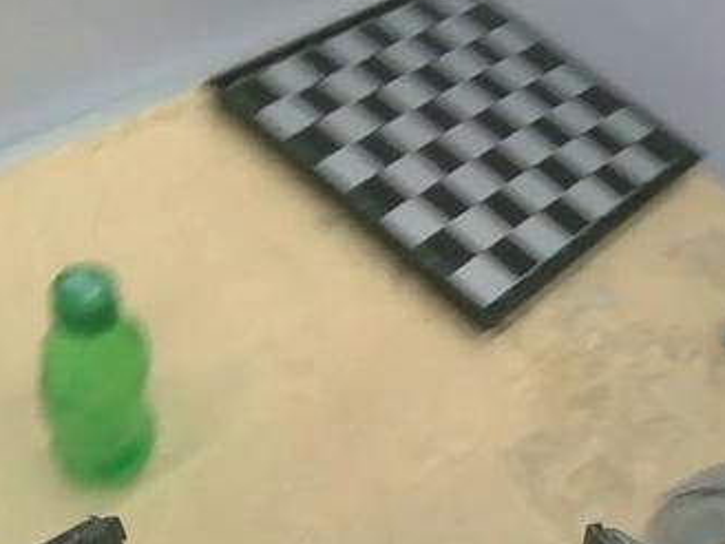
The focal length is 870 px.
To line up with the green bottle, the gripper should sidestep left.
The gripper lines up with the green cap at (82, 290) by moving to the left.
